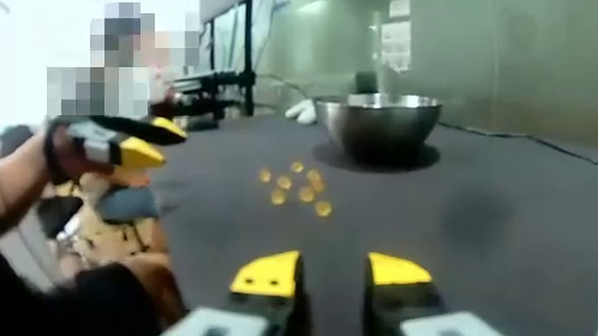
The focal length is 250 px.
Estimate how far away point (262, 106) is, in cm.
152.2
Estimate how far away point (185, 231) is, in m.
0.19
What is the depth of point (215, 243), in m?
0.18
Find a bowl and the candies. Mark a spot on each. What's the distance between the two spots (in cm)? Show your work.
Bowl: pixel (378, 126), depth ≈ 30.6 cm
Candies: pixel (293, 185), depth ≈ 29.8 cm
Offset in the image plane ≈ 12.6 cm
Depth offset = 30.6 − 29.8 = 0.8 cm
Total distance = √(offset in the image plane² + depth offset²) = √(12.6² + 0.8²) = 12.6 cm
